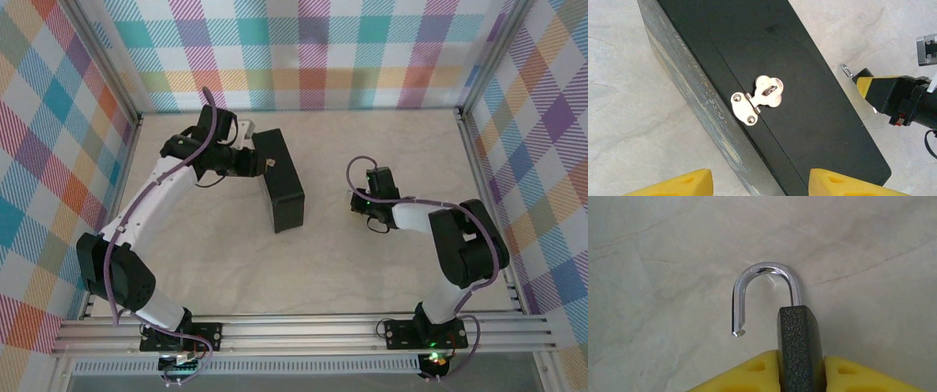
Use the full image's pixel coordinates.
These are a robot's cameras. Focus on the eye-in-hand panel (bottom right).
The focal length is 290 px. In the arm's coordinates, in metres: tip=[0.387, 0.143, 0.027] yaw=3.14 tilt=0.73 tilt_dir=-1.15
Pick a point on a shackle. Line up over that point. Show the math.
Shackle: at (762, 278)
Going straight down, the gripper lands at: (819, 363)
Gap right in the picture: about -0.024 m
Gap up in the picture: about 0.034 m
Picture right, in the arm's axes = (cos(yaw), sin(yaw)) = (cos(3.14), sin(3.14)) = (-1.000, 0.002)
Picture up, in the arm's axes = (-sin(yaw), cos(yaw)) = (-0.002, -1.000)
Move = gap right * picture right + gap up * picture up = -0.024 * (-1.000, 0.002) + 0.034 * (-0.002, -1.000) = (0.024, -0.034) m
Goal = tip + move = (0.387, 0.143) + (0.024, -0.034) = (0.411, 0.109) m
Length of the move = sqrt(0.024^2 + (-0.034)^2) = 0.042 m
Already lined up (within 0.02 m)? 0.042 >= 0.02, so no
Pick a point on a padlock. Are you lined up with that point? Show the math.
Padlock: at (802, 341)
Going straight down, the gripper lands at: (819, 363)
Gap right in the picture: about 0.006 m (measured in the arm's xy plane; from this camera angle, the point appears left of the landing spot)
Gap up in the picture: about 0.011 m
Picture right, in the arm's axes = (cos(yaw), sin(yaw)) = (cos(3.14), sin(3.14)) = (-1.000, 0.002)
Picture up, in the arm's axes = (-sin(yaw), cos(yaw)) = (-0.002, -1.000)
Move = gap right * picture right + gap up * picture up = 0.006 * (-1.000, 0.002) + 0.011 * (-0.002, -1.000) = (-0.006, -0.011) m
Goal = tip + move = (0.387, 0.143) + (-0.006, -0.011) = (0.381, 0.132) m
Length of the move = sqrt((-0.006)^2 + (-0.011)^2) = 0.013 m
Lined up (within 0.02 m)? 0.013 < 0.02, so yes
